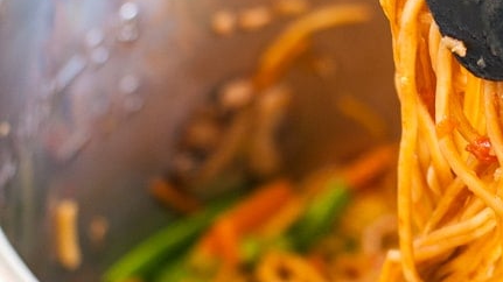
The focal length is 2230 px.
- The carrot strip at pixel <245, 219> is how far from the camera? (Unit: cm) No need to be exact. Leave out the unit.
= 61
